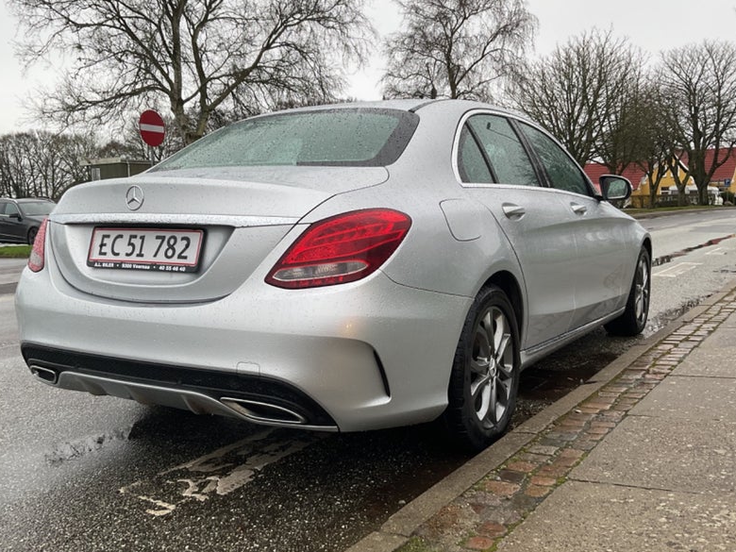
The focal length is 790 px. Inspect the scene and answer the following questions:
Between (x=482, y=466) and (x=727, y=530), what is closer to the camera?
(x=727, y=530)

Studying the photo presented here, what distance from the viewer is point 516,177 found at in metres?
4.21

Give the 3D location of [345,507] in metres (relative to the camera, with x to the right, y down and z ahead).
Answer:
(-0.09, 0.88, 3.01)

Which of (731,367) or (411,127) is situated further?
(731,367)

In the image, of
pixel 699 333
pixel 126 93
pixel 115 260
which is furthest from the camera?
pixel 126 93

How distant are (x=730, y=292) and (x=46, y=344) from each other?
7.57m

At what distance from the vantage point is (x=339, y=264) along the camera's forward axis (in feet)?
8.99

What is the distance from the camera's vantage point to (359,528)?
281 cm

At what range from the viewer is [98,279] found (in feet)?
10.2

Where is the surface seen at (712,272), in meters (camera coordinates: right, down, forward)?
(4.85, -0.05, 11.28)

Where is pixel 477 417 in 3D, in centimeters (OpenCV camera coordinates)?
(47, 61, 341)

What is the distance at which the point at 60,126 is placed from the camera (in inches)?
1009

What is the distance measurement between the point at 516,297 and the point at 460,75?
37.3m

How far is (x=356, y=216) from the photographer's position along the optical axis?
282cm

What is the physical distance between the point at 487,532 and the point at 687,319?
16.0 ft

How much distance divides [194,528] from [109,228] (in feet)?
4.02

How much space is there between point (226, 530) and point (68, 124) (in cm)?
2545

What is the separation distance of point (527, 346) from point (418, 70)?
37.2m

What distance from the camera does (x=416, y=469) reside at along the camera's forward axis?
340 centimetres

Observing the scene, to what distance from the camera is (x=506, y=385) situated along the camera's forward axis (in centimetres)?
369

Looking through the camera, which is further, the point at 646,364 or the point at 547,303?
the point at 646,364

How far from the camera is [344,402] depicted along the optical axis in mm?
2782

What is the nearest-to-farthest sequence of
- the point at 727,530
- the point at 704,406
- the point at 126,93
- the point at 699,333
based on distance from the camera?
the point at 727,530
the point at 704,406
the point at 699,333
the point at 126,93
